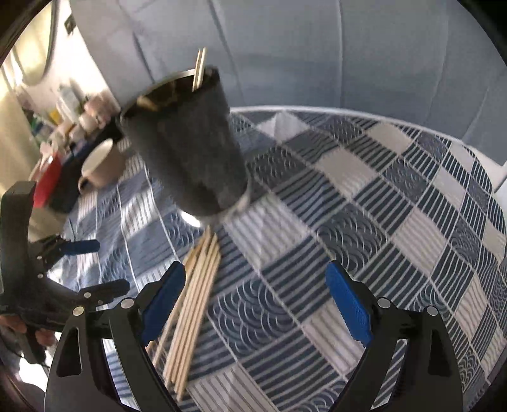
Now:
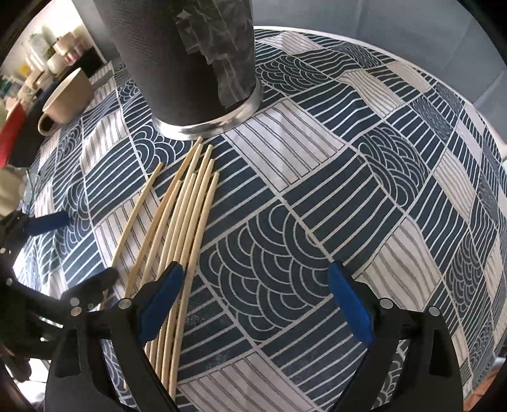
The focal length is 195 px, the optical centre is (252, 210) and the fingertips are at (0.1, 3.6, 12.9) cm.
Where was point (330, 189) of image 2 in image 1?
[292, 265]
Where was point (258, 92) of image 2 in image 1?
[251, 186]
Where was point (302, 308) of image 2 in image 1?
[268, 339]
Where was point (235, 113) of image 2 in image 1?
[233, 207]
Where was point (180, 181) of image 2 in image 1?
[196, 258]
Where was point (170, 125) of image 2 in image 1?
[188, 214]
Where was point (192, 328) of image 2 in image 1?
[199, 346]
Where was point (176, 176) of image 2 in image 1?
[194, 253]
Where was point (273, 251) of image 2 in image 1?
[252, 305]
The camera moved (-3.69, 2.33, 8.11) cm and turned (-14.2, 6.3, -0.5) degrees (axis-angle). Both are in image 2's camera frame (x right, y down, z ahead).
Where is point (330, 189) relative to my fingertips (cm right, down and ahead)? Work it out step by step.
Same point in image 1: (292, 265)
Lens distortion: small
Without the rotation = (292, 265) rotated by (14.2, -6.3, 0.5) degrees = (269, 215)
Shift in x = 269 - 330 = -61 px
Pixels from centre = 269 - 252 = 17 px
Depth = (focal length * move right - pixels from centre * move ahead) / shift = (195 * (-3.69) - 17 * 8.11) / (-61) = (-719.55 - 137.87) / (-61) = -857.42 / (-61) = 14.1 cm
Right of the camera ~ 5.9 cm
Down from the camera ~ -1.6 cm
Offset = (right, down, depth) - fingertips = (5.9, -1.6, 14.1) - (0.1, 3.6, 12.9) = (5.8, -5.2, 1.2) cm
Between the fingers? no
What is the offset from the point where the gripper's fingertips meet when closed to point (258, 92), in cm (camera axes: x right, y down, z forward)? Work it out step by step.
Same point in image 1: (251, 186)
Lens distortion: too large to triangulate
Estimated depth ~ 16.0 cm
Right of the camera ~ 0.5 cm
Down from the camera ~ -11.2 cm
Offset = (right, down, depth) - fingertips = (0.5, -11.2, 16.0) - (0.1, 3.6, 12.9) = (0.4, -14.8, 3.1) cm
Between the fingers? no
